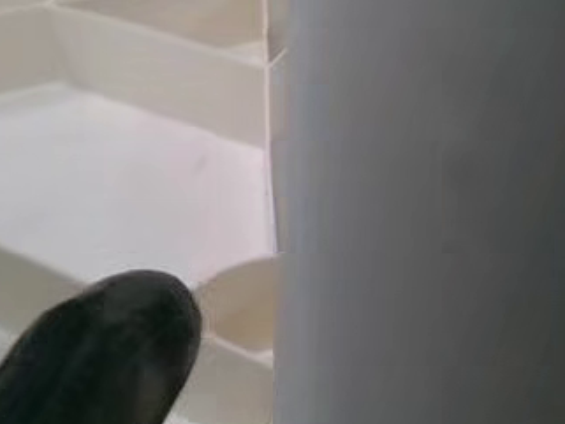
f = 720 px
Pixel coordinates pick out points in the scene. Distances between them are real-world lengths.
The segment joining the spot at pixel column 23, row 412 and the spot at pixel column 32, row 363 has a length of 0.6 centimeters.
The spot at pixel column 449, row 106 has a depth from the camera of 5.0 centimeters.
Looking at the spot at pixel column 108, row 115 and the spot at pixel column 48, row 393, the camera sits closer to the spot at pixel column 48, row 393.
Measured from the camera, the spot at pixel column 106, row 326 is 7.5 centimeters away.
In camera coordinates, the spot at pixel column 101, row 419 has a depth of 6.8 centimeters.
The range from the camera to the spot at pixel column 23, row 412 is 6.4 centimeters.
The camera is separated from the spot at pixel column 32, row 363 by 6.9 centimeters.
